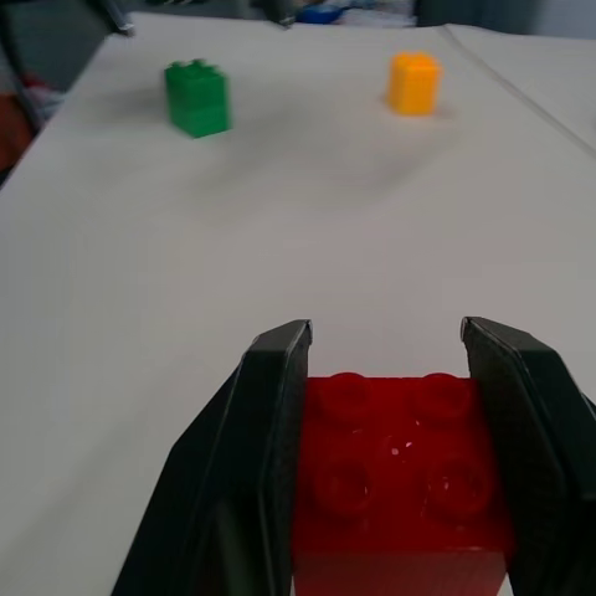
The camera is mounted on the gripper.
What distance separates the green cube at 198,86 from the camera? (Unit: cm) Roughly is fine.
31
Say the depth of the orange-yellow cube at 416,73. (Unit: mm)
381
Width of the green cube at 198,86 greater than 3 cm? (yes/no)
Yes
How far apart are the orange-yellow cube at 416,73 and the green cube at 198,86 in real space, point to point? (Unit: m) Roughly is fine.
0.17
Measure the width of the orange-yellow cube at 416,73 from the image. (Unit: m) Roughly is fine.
0.04
